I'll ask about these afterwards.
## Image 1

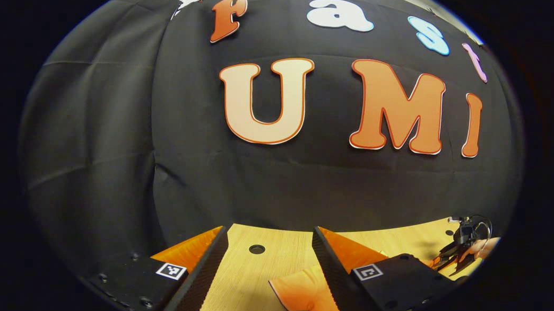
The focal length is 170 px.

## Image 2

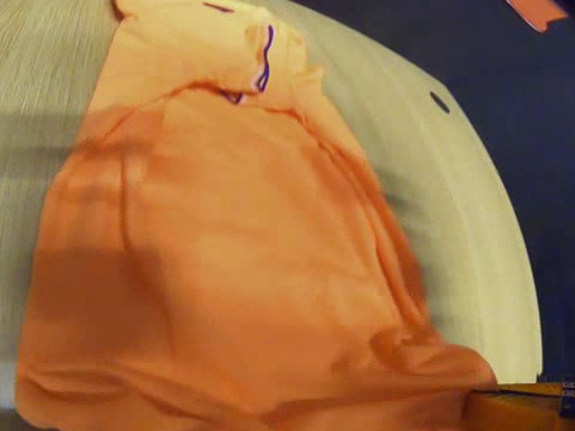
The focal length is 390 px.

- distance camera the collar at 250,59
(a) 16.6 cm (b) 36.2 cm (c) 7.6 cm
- (b)
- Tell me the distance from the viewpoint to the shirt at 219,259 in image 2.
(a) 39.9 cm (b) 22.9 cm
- (b)
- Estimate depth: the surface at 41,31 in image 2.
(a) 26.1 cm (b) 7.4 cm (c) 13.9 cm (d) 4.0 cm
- (a)
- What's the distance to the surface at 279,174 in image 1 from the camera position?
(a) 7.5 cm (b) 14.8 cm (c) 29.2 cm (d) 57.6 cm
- (d)
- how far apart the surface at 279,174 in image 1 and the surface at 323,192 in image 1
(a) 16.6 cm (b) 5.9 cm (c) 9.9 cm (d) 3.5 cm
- (a)
